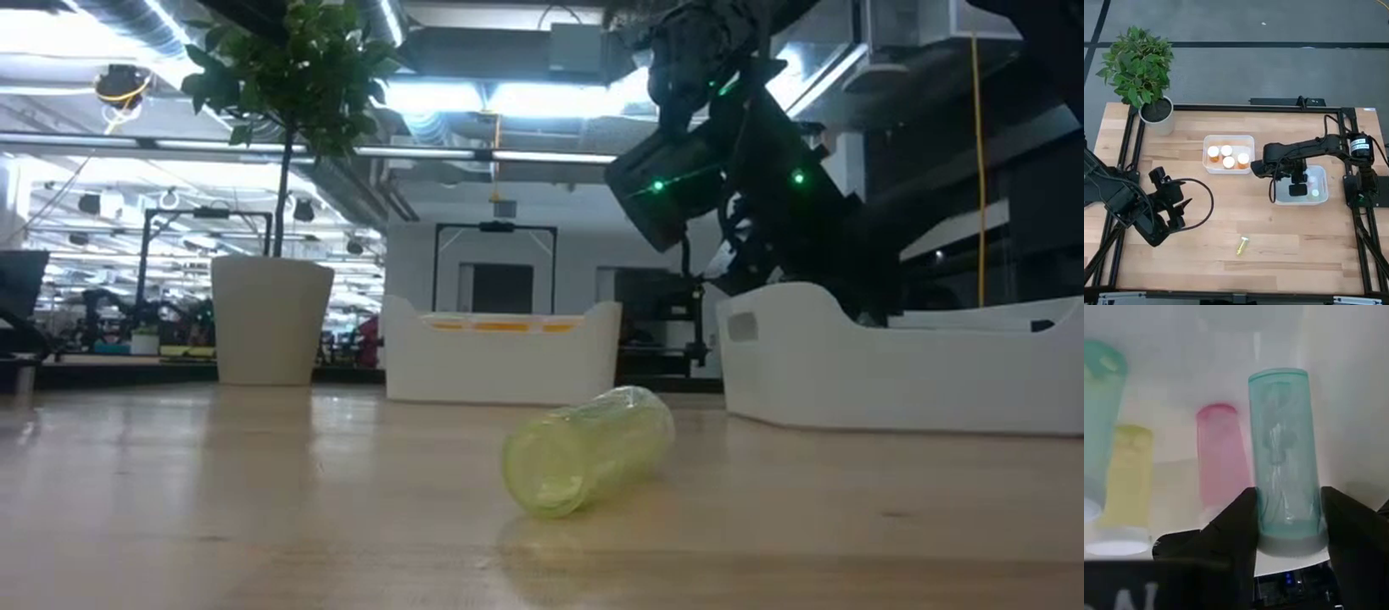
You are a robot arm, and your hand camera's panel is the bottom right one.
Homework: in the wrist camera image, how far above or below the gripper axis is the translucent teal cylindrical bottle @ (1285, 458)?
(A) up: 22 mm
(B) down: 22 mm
A
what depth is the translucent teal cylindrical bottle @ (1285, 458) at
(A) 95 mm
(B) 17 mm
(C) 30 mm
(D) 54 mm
A
